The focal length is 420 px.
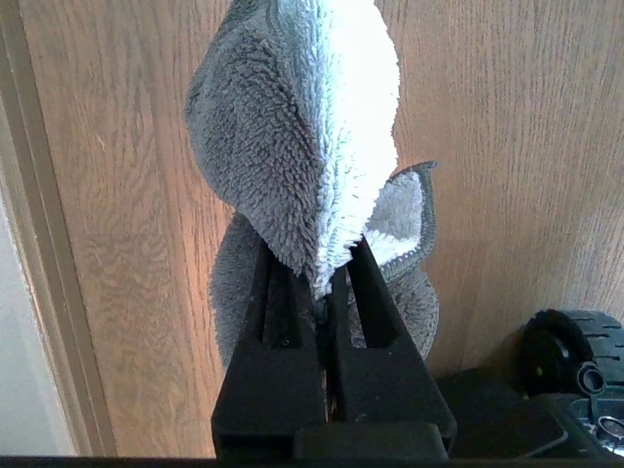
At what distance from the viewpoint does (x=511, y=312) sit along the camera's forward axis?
1.784 ft

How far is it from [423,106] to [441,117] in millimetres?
22

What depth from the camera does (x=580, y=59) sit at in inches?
16.94

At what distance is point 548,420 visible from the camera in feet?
1.189

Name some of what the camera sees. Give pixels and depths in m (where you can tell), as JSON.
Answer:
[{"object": "black wheel", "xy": [578, 351], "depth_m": 0.458}, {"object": "cloth", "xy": [299, 129]}]

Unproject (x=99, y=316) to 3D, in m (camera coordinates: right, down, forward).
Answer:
(-0.273, 0.106, 0.518)

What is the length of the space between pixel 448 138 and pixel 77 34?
38.3 centimetres

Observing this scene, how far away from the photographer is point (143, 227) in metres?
0.472

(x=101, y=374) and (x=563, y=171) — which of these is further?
(x=101, y=374)

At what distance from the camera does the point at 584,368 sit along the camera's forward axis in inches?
15.44

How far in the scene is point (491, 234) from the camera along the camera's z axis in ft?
1.640

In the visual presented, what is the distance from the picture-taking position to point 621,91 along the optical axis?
444 mm

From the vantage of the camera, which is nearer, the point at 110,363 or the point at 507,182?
the point at 507,182

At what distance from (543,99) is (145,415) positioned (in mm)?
639

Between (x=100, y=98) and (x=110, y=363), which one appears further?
(x=110, y=363)

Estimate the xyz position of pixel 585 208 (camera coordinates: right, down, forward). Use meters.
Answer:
(0.301, -0.027, 0.494)

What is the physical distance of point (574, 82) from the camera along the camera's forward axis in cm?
43.9

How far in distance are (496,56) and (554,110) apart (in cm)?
8.6
